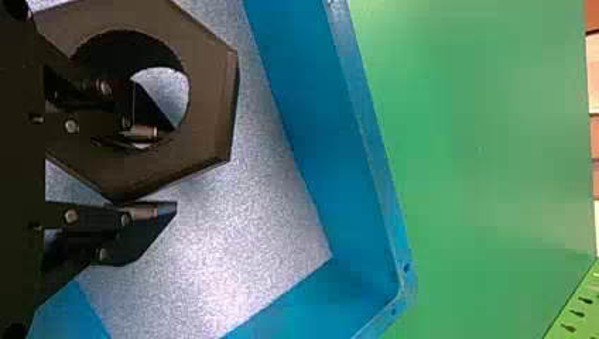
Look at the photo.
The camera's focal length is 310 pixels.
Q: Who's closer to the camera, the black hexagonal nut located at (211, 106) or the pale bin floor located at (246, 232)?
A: The black hexagonal nut
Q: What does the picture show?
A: A dark gripper is at a large dark hexagonal ring in a blue bin with a pale grey floor, beside a green surface.
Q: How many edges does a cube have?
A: A cube has 12 edges.
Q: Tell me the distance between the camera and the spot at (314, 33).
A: 19.9 centimetres
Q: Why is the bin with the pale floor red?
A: The bin isn't red; it is blue.
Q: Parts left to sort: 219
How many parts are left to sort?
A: There are 219 parts left to sort.
